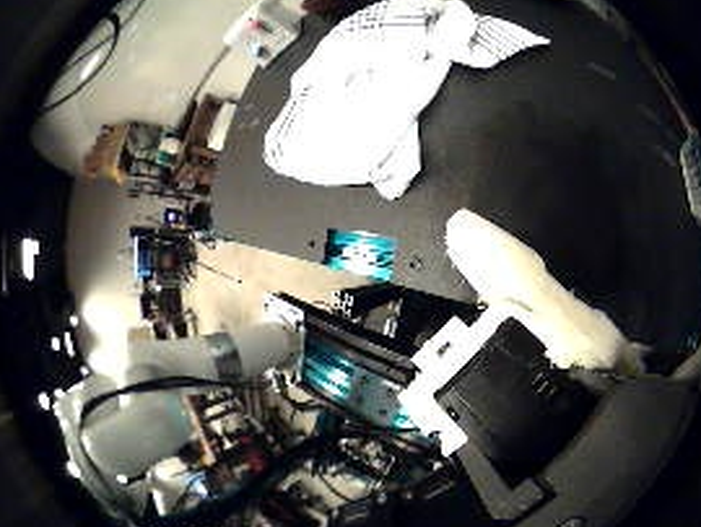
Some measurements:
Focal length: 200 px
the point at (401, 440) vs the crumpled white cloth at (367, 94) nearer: The crumpled white cloth at (367, 94).
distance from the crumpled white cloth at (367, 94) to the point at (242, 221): 0.33 meters.
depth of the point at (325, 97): 0.23 meters.
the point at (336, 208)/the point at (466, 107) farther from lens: The point at (336, 208).
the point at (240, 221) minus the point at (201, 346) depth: 0.15 meters.
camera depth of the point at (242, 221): 0.39 meters.
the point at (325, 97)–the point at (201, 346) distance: 0.41 meters.
